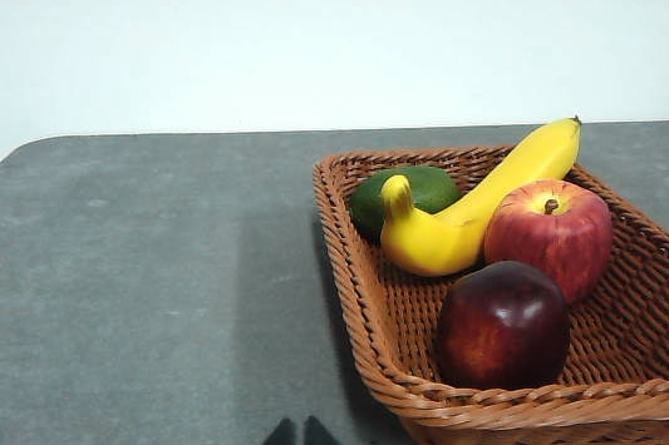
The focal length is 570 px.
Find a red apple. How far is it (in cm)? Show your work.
Position in the image: (549, 236)
Endpoints: (498, 207), (608, 261)
Apparent size = sqrt((608 - 498)**2 + (261 - 207)**2) = 123 px
Physical size ~ 6.7 cm
Distance = focal length * physical size / apparent size = 570 * 6.7 / 123 = 31.0 cm
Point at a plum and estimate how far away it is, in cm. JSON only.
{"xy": [503, 325], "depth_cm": 26.4}
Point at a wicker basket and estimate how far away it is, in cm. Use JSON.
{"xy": [517, 408], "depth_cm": 21.0}
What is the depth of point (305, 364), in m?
0.33
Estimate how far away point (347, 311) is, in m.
0.27
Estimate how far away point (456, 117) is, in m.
0.71
